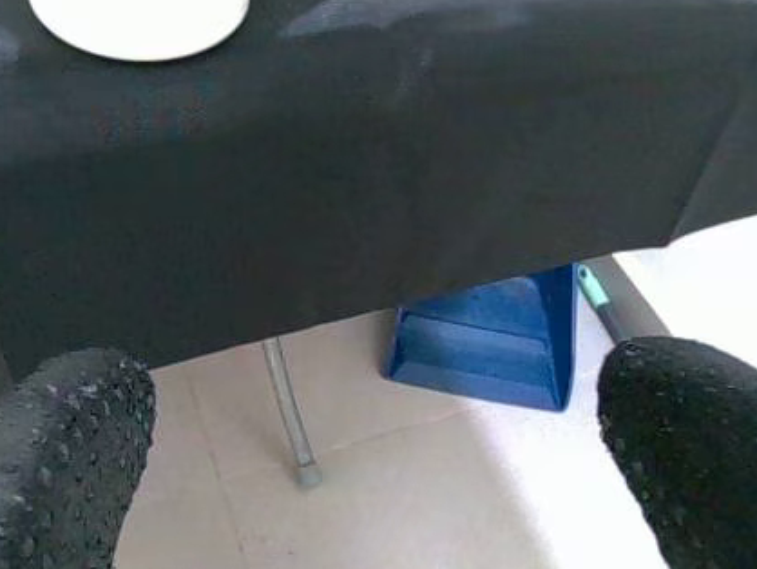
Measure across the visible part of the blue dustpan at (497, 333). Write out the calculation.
Real span ~ 21.6 cm
Edges: (395, 325), (573, 339)
Apparent span = sqrt((573 - 395)**2 + (339 - 325)**2) = 179 px
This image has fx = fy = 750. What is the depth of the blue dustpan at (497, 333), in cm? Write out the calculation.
Distance from the camera = focal length * real span / apparent span = 750 * 21.6 / 179 = 90.5 cm
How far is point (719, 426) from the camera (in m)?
0.08
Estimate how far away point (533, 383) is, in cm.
88.9
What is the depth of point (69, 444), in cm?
7.4
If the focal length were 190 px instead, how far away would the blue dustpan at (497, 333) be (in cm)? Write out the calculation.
Distance from the camera = focal length * real span / apparent span = 190 * 21.6 / 179 = 22.9 cm
